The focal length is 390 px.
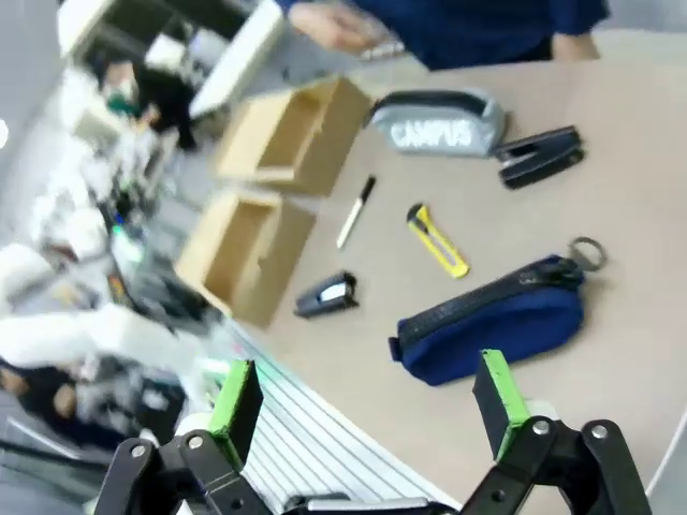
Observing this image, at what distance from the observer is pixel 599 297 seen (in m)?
0.346

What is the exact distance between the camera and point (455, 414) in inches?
16.43

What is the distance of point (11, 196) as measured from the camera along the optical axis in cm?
386.3

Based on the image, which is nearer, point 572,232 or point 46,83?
point 572,232

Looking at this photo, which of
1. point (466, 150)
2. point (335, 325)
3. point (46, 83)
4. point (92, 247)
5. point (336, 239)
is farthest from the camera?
point (46, 83)

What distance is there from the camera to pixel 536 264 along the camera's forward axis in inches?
13.20

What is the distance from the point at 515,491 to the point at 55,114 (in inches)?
238.90

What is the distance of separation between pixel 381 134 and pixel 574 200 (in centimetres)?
40.1

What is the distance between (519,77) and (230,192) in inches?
26.27

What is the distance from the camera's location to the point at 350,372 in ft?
1.811

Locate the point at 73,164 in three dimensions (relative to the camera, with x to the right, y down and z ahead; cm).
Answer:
(-373.1, -140.3, 437.7)

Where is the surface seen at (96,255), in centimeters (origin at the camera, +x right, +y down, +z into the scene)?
(-69.8, -2.9, 95.2)

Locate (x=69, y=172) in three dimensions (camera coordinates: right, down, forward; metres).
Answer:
(-3.768, -1.291, 4.340)

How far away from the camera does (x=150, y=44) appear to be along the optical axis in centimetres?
470.8

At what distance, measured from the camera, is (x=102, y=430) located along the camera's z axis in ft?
8.149

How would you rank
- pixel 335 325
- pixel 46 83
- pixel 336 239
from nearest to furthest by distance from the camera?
pixel 335 325 < pixel 336 239 < pixel 46 83

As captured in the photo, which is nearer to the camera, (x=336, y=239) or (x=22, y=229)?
(x=336, y=239)

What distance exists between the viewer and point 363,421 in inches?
19.83

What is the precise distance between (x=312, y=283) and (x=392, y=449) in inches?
12.86

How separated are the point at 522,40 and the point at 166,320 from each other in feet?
8.686

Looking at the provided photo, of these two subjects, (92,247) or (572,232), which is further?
(92,247)

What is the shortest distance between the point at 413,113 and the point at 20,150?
5703 mm

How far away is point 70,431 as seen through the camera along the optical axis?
2.292m
